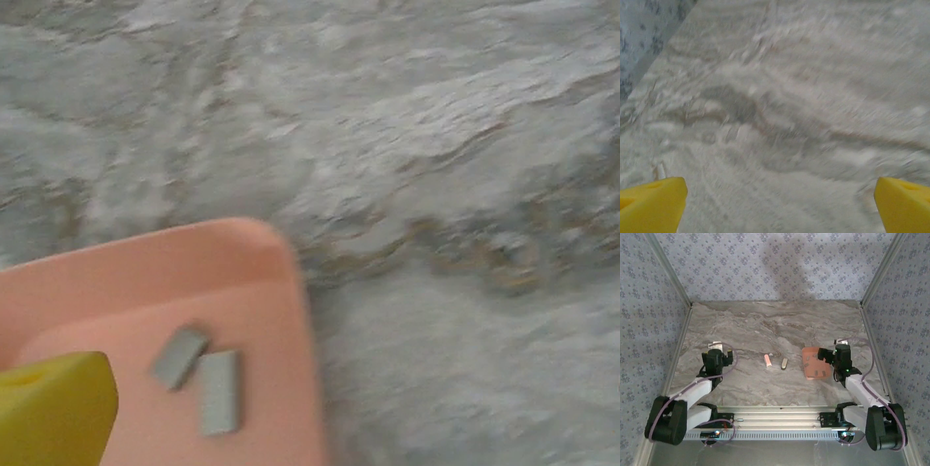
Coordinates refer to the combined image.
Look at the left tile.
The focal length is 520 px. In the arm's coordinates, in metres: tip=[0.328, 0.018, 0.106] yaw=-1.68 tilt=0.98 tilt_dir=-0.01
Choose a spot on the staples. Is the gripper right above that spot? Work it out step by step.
Staples: at (221, 393)
Where the gripper would land: (409, 417)
Offset right in the picture ≈ -0.062 m
Offset up in the picture ≈ 0.008 m
Picture right, in the arm's axes = (cos(yaw), sin(yaw)) = (cos(-1.68), sin(-1.68)) = (-0.109, -0.994)
Picture up, in the arm's axes = (-sin(yaw), cos(yaw)) = (0.994, -0.109)
Move = offset right × picture right + offset up × picture up = -0.062 × (-0.109, -0.994) + 0.008 × (0.994, -0.109) = (0.015, 0.061) m
Goal = tip + move = (0.328, 0.018) + (0.015, 0.061) = (0.343, 0.079) m
Length of the move = √(0.015² + 0.061²) = 0.063 m
Lined up (within 0.02 m)? 0.063 ≥ 0.02, so no
